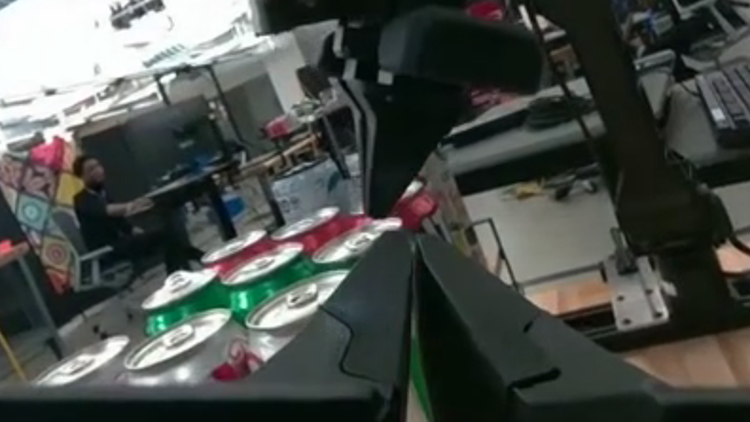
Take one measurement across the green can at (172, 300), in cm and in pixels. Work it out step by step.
Physical size ≈ 4.7 cm
Edge pixels: (146, 311), (218, 283)
Apparent size = √((218 - 146)² + (311 - 283)²) = 77 px
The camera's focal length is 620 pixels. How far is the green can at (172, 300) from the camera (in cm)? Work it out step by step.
Distance = focal length · physical size / apparent size = 620 · 4.7 / 77 = 37.8 cm
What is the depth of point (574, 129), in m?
0.98
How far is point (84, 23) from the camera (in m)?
4.86
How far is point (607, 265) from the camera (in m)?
0.75
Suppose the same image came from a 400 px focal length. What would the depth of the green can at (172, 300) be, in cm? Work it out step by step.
Distance = focal length · physical size / apparent size = 400 · 4.7 / 77 = 24.4 cm
